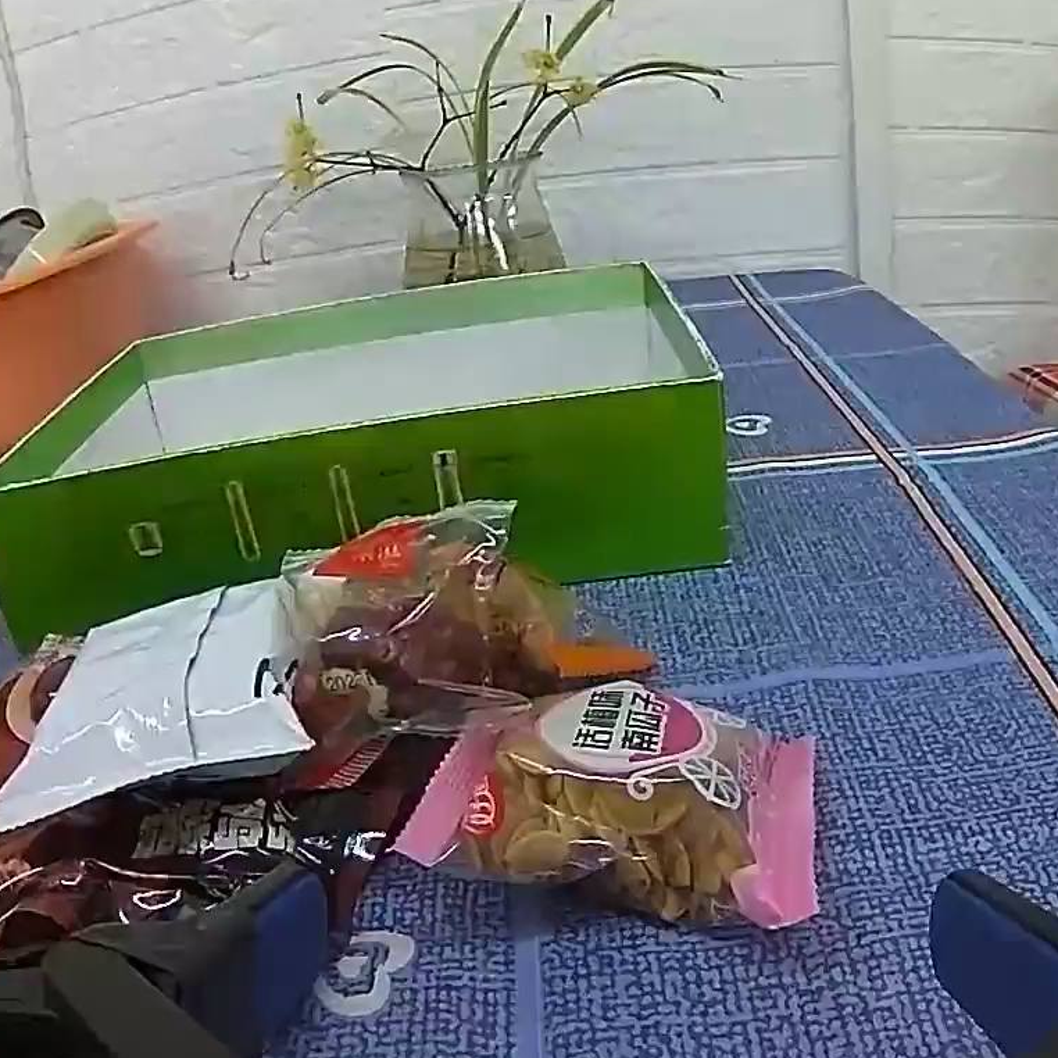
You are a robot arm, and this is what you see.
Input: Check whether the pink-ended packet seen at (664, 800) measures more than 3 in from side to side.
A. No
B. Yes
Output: A. No
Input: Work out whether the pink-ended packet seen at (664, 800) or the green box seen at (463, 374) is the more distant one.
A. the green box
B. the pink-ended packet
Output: A. the green box
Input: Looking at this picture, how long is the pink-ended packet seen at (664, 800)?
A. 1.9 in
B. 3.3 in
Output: B. 3.3 in
